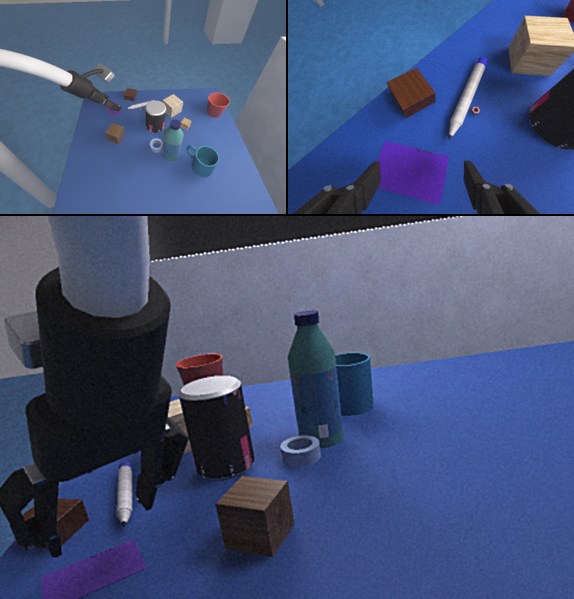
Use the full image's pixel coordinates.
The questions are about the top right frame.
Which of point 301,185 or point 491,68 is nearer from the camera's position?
point 301,185

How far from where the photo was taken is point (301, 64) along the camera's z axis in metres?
1.431

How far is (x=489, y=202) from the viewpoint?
9.1 centimetres

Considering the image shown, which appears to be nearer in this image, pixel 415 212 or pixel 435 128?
pixel 415 212

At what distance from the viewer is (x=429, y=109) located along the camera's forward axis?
0.230 meters

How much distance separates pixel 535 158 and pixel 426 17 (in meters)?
1.822

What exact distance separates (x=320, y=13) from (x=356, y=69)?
3.320ft

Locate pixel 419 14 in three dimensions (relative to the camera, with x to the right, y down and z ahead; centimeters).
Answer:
(-13.0, -101.0, 172.5)

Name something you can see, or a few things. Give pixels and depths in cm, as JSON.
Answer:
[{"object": "marker", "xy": [467, 96], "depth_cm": 22.0}, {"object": "nut", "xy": [476, 109], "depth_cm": 22.6}, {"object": "block", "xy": [411, 92], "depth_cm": 21.2}, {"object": "card", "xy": [412, 172], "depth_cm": 19.1}]

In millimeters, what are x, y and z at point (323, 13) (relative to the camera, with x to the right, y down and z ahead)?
(-1206, -1056, 1782)

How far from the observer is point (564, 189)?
0.179 meters

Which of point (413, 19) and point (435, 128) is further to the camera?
point (413, 19)

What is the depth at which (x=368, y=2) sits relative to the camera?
6.101 ft

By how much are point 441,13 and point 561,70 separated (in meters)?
1.749

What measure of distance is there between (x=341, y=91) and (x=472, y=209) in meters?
1.367

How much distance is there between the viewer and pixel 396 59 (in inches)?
56.23

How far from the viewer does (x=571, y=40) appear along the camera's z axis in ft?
0.672

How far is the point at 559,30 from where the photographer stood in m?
0.214
